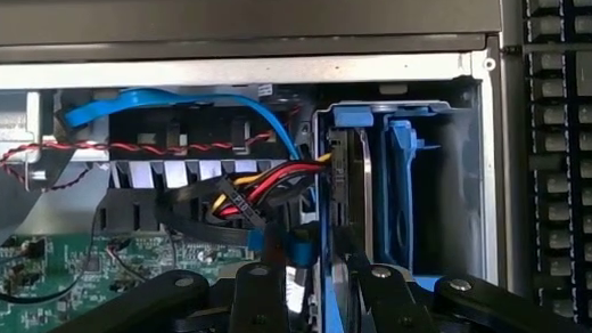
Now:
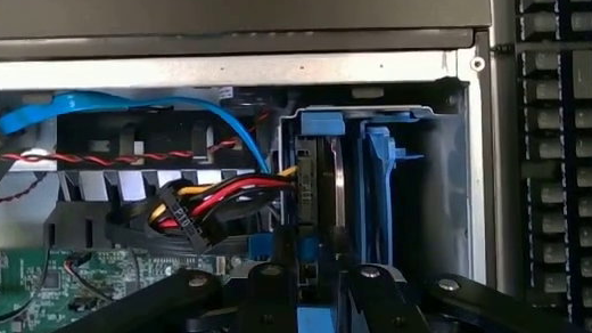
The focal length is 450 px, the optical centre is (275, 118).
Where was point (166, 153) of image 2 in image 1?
[209, 144]
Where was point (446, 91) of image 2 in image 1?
[461, 88]
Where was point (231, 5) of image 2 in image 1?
[276, 14]
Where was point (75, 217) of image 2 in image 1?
[124, 202]
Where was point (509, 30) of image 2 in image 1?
[517, 32]
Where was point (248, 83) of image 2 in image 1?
[290, 81]
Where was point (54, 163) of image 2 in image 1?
[106, 154]
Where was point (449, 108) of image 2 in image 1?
[463, 103]
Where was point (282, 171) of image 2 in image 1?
[318, 158]
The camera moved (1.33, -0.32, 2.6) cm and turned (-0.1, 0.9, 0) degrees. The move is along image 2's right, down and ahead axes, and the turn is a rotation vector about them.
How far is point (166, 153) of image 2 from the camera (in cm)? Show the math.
In image 1: (209, 144)
Lens distortion: small
Corrected for the turn = (209, 144) rotated by (0.1, -0.9, 0) degrees = (202, 143)
Parallax in x = 202 - 166 = 36 px
Pixels from centre = 202 - 275 = -73 px
Depth = (focal length * move right - pixels from centre * move ahead) / parallax = (450 * 1.33 - (-73) * 2.6) / 36 = (598.5 - (-189.8)) / 36 = 788.3 / 36 = 21.9 cm
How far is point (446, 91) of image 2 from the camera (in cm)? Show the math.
In image 1: (461, 88)
Lens distortion: small
Corrected for the turn = (461, 88) rotated by (0.1, -0.9, 0) degrees = (453, 87)
Parallax in x = 453 - 446 = 7 px, too small to triangulate
Estimated depth: about 17.3 cm
